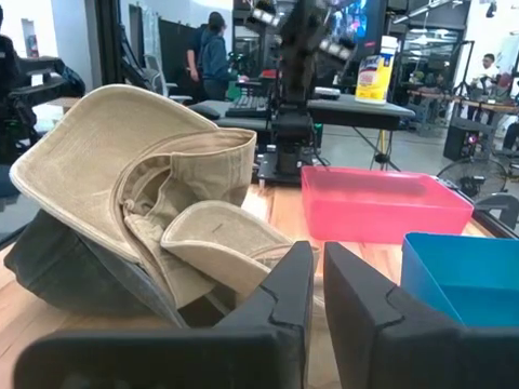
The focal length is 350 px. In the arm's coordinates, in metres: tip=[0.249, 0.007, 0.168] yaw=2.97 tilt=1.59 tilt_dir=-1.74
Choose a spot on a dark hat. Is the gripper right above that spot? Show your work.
Dark hat: pixel (62, 269)
Where the gripper would land: below the image
Error right in the image ≈ -0.204 m
Error up in the image ≈ 0.180 m
Image right, in the arm's axes = (cos(yaw), sin(yaw)) = (cos(2.97), sin(2.97)) = (-0.985, 0.171)
Image up, in the arm's axes = (-sin(yaw), cos(yaw)) = (-0.171, -0.985)
Move = error right × image right + error up × image up = -0.204 × (-0.985, 0.171) + 0.180 × (-0.171, -0.985) = (0.170, -0.212) m
Target = tip + move = (0.249, 0.007) + (0.170, -0.212) = (0.419, -0.205) m
Distance to move = √(0.170² + (-0.212)²) = 0.272 m
Lined up (within 0.02 m)? 0.272 ≥ 0.02, so no
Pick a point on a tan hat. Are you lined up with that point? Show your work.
Tan hat: pixel (148, 195)
Where the gripper would land: below the image
Error right in the image ≈ -0.135 m
Error up in the image ≈ 0.215 m
Image right, in the arm's axes = (cos(yaw), sin(yaw)) = (cos(2.97), sin(2.97)) = (-0.985, 0.171)
Image up, in the arm's axes = (-sin(yaw), cos(yaw)) = (-0.171, -0.985)
Move = error right × image right + error up × image up = -0.135 × (-0.985, 0.171) + 0.215 × (-0.171, -0.985) = (0.096, -0.235) m
Target = tip + move = (0.249, 0.007) + (0.096, -0.235) = (0.345, -0.228) m
Distance to move = √(0.096² + (-0.235)²) = 0.254 m
Lined up (within 0.02 m)? 0.254 ≥ 0.02, so no
